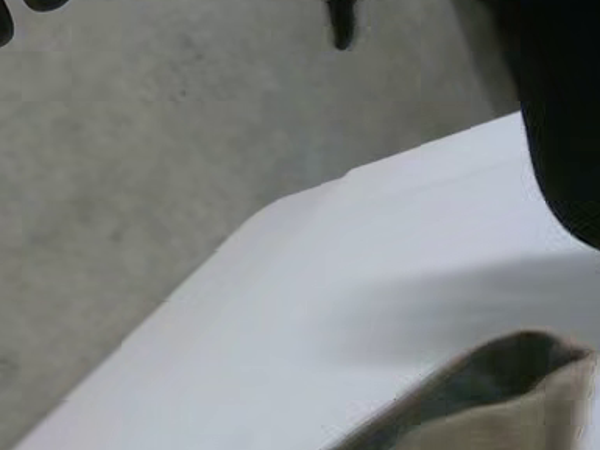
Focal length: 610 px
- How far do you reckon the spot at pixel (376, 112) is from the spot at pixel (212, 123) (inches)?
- 16.9 inches
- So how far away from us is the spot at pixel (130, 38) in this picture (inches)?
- 32.7 inches
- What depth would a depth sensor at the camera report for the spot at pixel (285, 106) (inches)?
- 41.0 inches
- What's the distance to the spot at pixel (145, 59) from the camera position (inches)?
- 33.3 inches
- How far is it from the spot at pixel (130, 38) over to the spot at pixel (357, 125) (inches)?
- 19.4 inches
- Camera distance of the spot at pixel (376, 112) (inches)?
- 48.3 inches
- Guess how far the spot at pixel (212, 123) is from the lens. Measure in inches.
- 35.9 inches
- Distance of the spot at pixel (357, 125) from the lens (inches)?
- 46.2 inches
